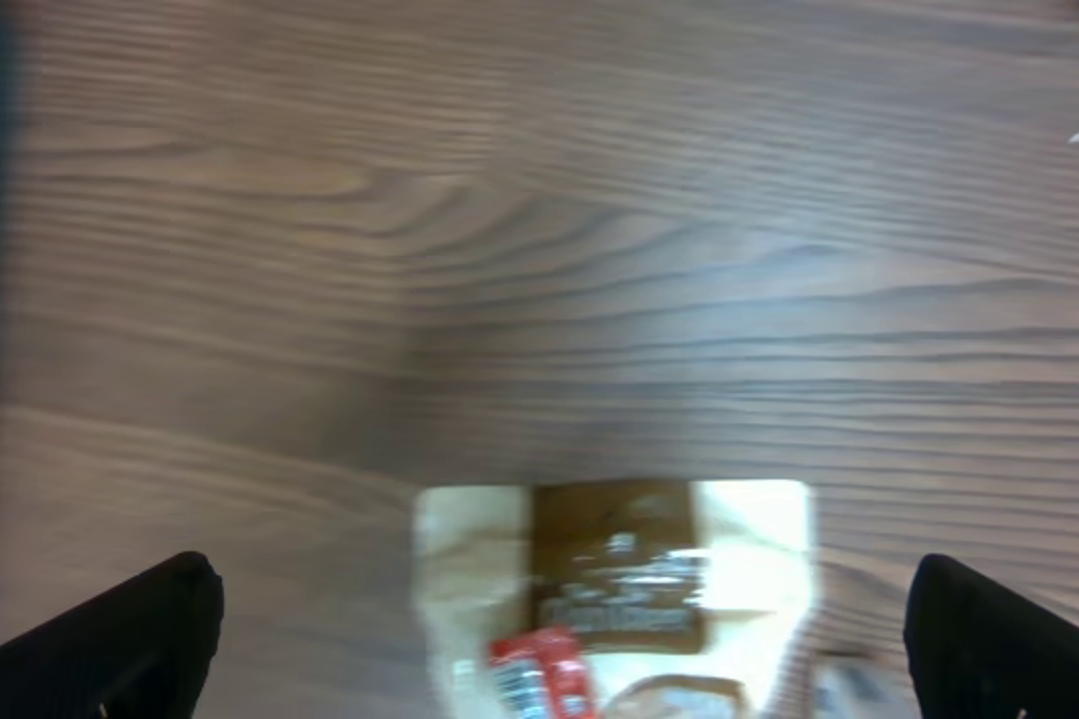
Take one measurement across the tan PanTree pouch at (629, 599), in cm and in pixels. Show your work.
Real span ≈ 15.7 cm
Edge pixels: (416, 599), (812, 599)
Apparent span = 812 - 416 = 396 px
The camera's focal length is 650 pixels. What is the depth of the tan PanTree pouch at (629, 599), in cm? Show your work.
Distance = focal length · real span / apparent span = 650 · 15.7 / 396 = 25.8 cm
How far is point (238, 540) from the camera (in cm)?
27.7
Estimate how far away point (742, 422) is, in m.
0.26
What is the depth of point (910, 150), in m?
0.25
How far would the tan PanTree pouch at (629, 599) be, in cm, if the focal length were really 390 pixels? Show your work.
Distance = focal length · real span / apparent span = 390 · 15.7 / 396 = 15.5 cm
